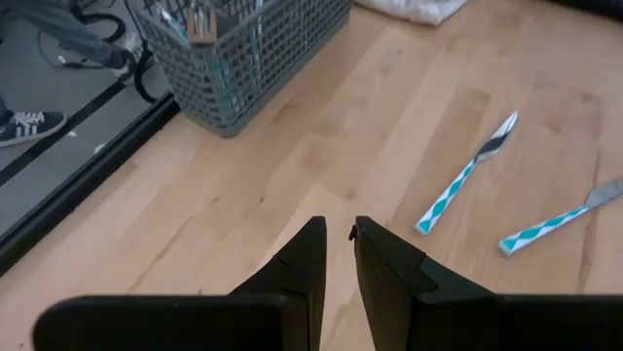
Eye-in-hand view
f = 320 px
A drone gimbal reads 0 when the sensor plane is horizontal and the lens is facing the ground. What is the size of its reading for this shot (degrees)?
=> 31°
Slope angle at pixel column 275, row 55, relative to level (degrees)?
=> 89°
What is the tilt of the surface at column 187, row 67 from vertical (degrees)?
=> 0°
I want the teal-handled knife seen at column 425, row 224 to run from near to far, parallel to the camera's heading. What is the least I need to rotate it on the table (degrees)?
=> 44°
